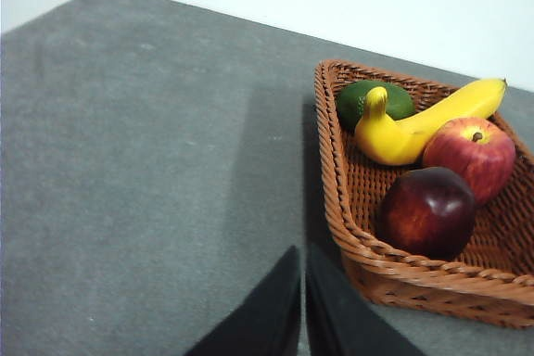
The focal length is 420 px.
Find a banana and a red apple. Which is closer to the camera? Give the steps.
Banana: at (422, 123), depth ≈ 38.6 cm
Red apple: at (471, 153), depth ≈ 32.7 cm
Depths: 32.7 < 38.6
Closer to the camera: red apple
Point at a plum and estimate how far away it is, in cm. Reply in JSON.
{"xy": [427, 212], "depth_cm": 26.8}
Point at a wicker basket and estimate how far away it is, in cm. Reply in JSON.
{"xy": [371, 258], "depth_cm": 21.6}
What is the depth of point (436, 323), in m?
0.269
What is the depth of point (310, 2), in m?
0.681
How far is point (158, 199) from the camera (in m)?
0.295
